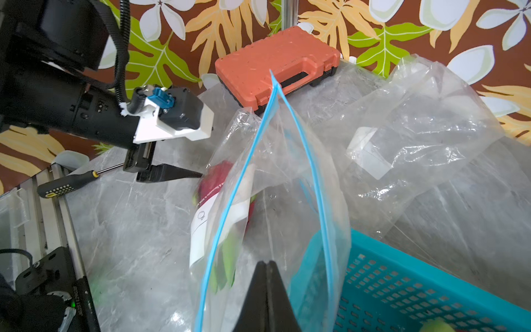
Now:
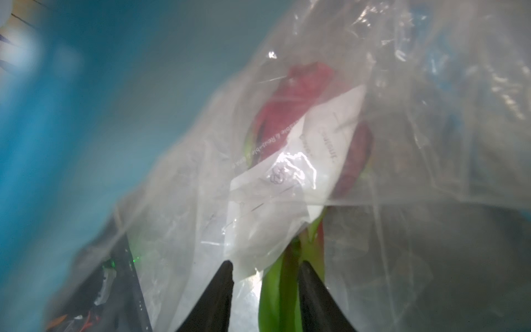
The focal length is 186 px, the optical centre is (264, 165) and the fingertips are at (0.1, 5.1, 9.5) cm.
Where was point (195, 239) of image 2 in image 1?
[153, 270]
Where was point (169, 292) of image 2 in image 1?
[127, 317]
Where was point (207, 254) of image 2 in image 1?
[162, 280]
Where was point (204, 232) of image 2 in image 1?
[160, 264]
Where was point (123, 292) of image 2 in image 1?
[80, 327]
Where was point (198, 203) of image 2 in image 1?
[157, 243]
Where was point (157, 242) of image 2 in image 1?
[119, 279]
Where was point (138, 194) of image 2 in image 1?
[104, 241]
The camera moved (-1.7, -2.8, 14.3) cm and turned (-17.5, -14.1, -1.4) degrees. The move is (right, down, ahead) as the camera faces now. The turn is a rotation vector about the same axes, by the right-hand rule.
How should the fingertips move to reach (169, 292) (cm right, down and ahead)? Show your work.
Match in image 1: (127, 317)
Lens distortion: small
With the camera's turn undone = (127, 317) rotated by (17.5, 14.1, 1.4) degrees = (200, 226)
Parallax in y = 226 - 292 = -66 px
Pixels from centre = 226 - 165 = 61 px
Depth = (focal length · move down - pixels from centre · move ahead) / parallax = (186 · (-2.8) - 61 · 14.3) / (-66) = (-520.8 - 872.3) / (-66) = -1393.1 / (-66) = 21.1 cm
Right of the camera ≈ -10.8 cm
Down from the camera ≈ 13.4 cm
From the fingertips = (right, down, depth) - fingertips = (-10.8, 13.4, 21.1) - (0.1, 5.1, 9.5) = (-10.9, 8.3, 11.6) cm
Would the fingertips close on that exact spot? no
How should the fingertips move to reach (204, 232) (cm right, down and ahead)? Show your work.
Match in image 1: (160, 264)
Lens distortion: small, but non-square pixels can throw off triangulation
Depth by eye ≈ 21.0 cm
Right of the camera ≈ -6.7 cm
Down from the camera ≈ 7.0 cm
From the fingertips = (right, down, depth) - fingertips = (-6.7, 7.0, 21.0) - (0.1, 5.1, 9.5) = (-6.8, 1.9, 11.5) cm
Would the fingertips close on that exact spot? no
